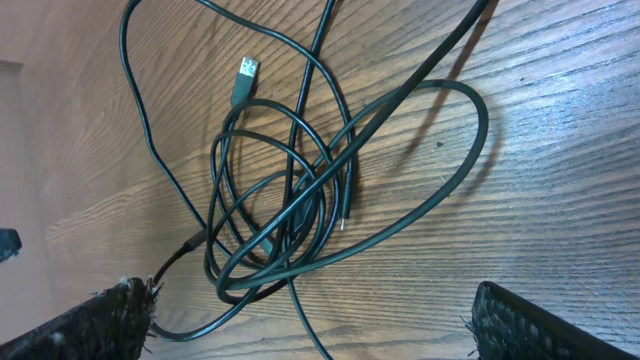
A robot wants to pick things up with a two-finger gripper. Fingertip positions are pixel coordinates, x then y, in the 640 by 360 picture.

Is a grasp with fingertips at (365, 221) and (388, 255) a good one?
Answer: Yes

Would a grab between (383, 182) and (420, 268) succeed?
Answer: Yes

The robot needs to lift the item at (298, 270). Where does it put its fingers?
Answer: [[365, 216], [388, 260]]

